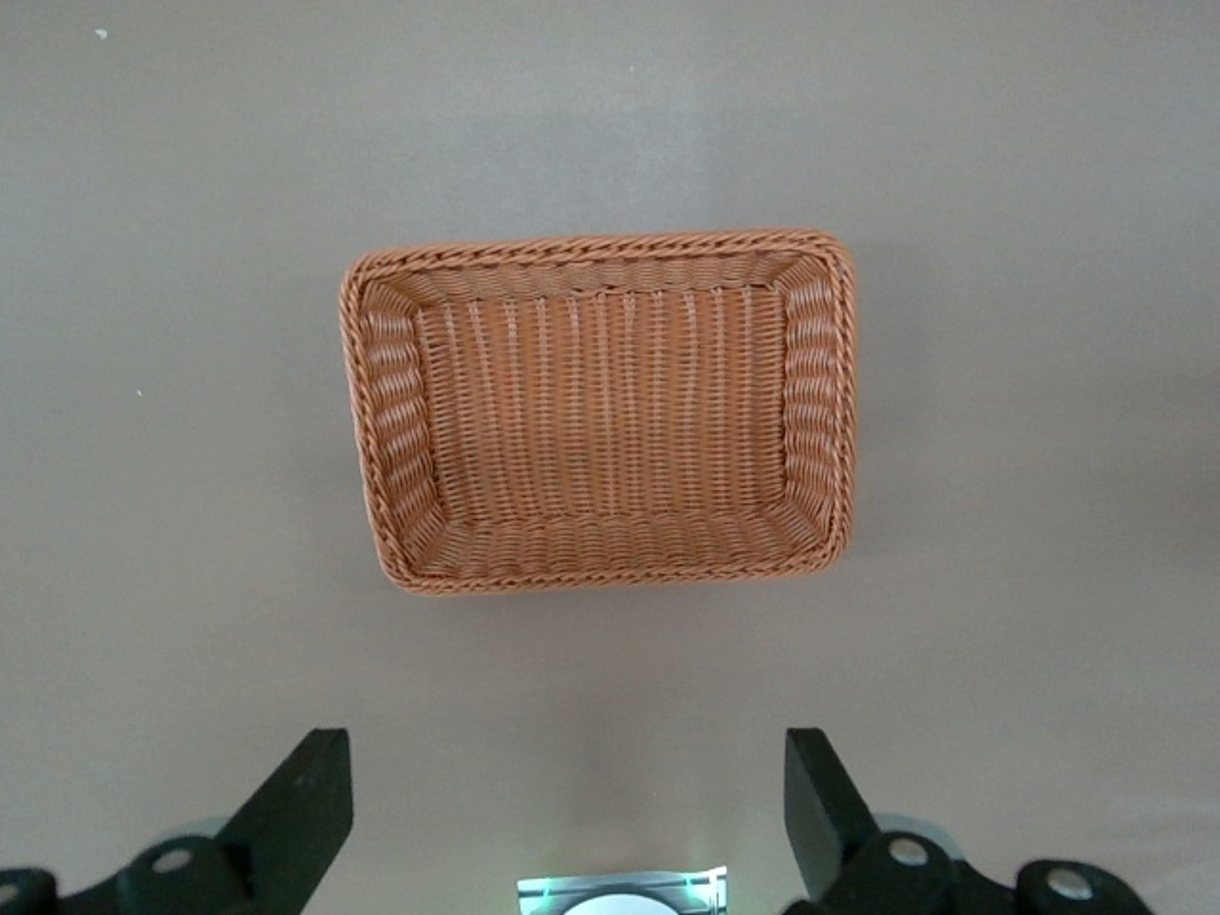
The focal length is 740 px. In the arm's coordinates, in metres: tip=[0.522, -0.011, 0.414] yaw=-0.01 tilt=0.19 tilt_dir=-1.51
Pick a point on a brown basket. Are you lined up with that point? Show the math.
Brown basket: pixel (586, 410)
Going straight down, the gripper lands at: (594, 396)
Gap right in the picture ≈ -0.007 m
Gap up in the picture ≈ -0.011 m
Picture right, in the arm's axes = (cos(yaw), sin(yaw)) = (cos(-0.01), sin(-0.01)) = (1.000, -0.010)
Picture up, in the arm's axes = (-sin(yaw), cos(yaw)) = (0.010, 1.000)
Move = gap right * picture right + gap up * picture up = -0.007 * (1.000, -0.010) + (-0.011) * (0.010, 1.000) = (-0.007, -0.011) m
Goal = tip + move = (0.522, -0.011) + (-0.007, -0.011) = (0.515, -0.022) m
Length of the move = sqrt((-0.007)^2 + (-0.011)^2) = 0.013 m
Lined up (within 0.02 m)? 0.013 < 0.02, so yes
